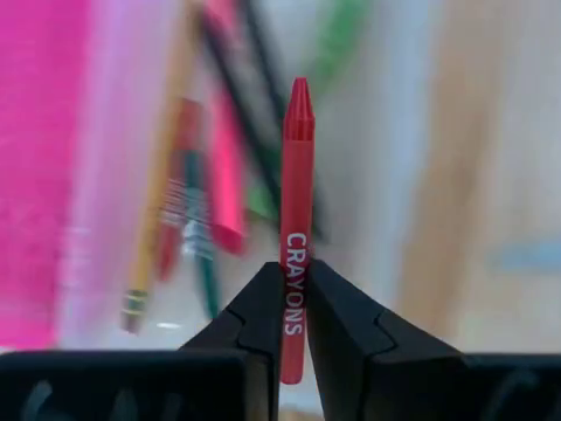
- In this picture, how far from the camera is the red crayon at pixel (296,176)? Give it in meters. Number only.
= 0.095
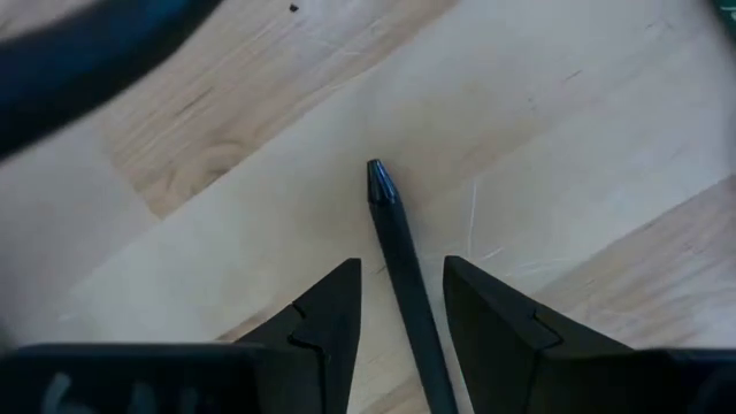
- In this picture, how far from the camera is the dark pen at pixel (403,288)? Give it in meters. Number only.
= 0.118
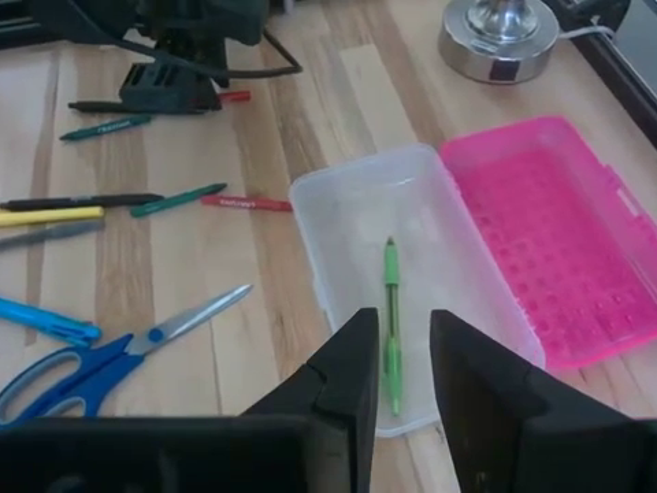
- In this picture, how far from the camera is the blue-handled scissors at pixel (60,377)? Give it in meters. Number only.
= 0.342
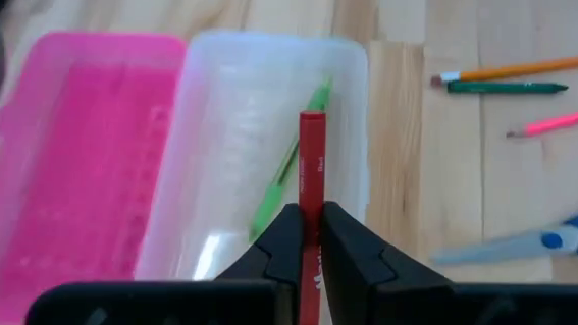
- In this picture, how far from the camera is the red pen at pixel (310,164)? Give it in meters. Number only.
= 0.091
